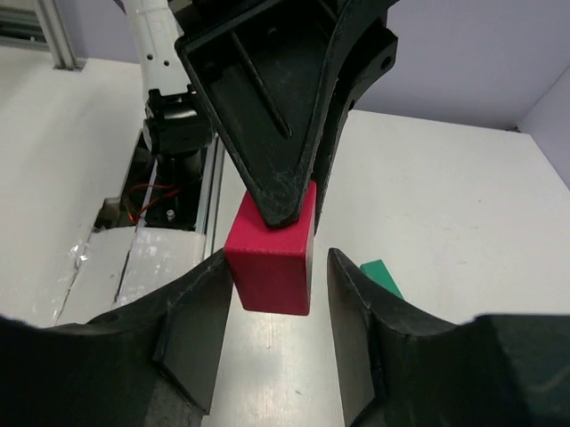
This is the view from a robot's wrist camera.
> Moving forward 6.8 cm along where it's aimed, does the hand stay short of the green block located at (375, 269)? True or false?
True
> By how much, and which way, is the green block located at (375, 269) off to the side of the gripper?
Right: 10.3 cm
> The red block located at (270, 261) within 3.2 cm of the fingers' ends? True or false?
True
